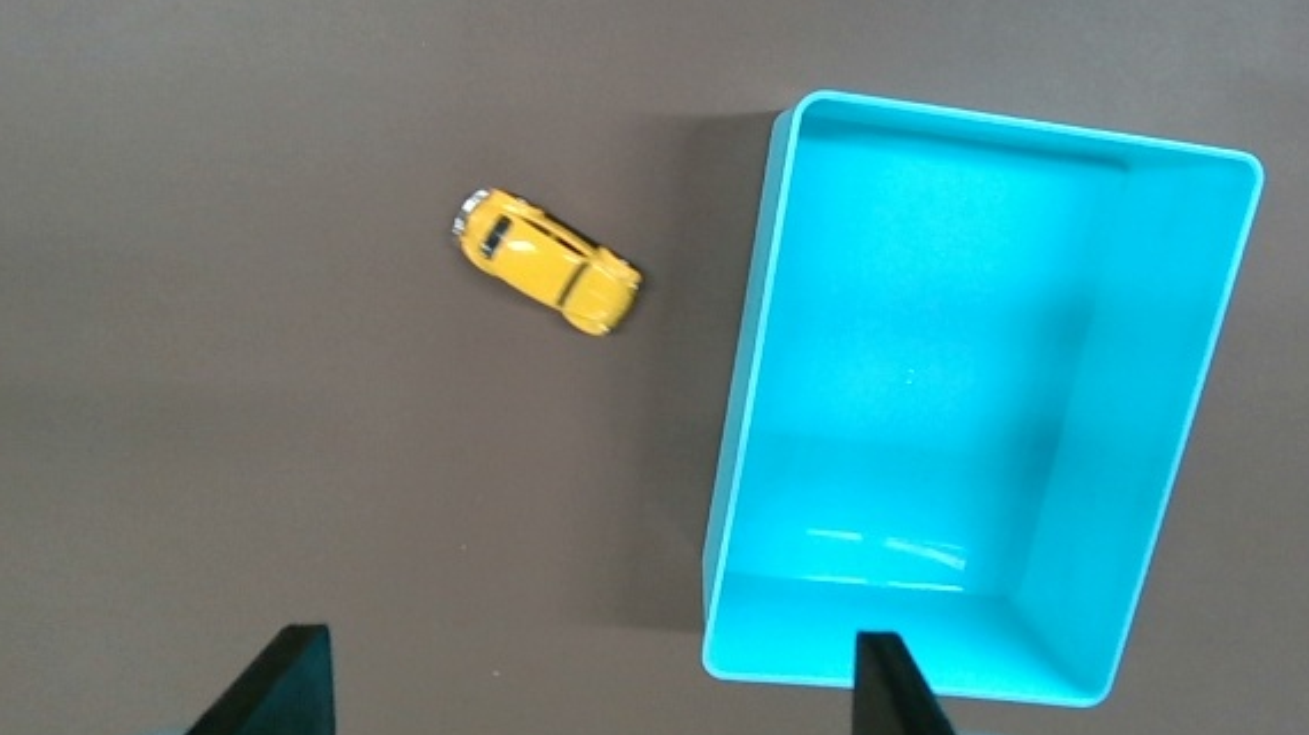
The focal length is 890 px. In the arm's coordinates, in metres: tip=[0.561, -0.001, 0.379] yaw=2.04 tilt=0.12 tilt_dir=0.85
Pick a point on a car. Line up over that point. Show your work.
Car: pixel (513, 242)
Spot straight below the gripper: (607, 293)
Offset right in the picture ≈ -0.052 m
Offset up in the picture ≈ 0.031 m
Picture right, in the arm's axes = (cos(yaw), sin(yaw)) = (cos(2.04), sin(2.04)) = (-0.452, 0.892)
Picture up, in the arm's axes = (-sin(yaw), cos(yaw)) = (-0.892, -0.452)
Move = offset right · picture right + offset up · picture up = -0.052 · (-0.452, 0.892) + 0.031 · (-0.892, -0.452) = (-0.004, -0.060) m
Goal = tip + move = (0.561, -0.001) + (-0.004, -0.060) = (0.557, -0.061) m
Distance to move = √((-0.004)² + (-0.060)²) = 0.060 m
Lined up before moving (within 0.02 m)? 0.060 ≥ 0.02, so no
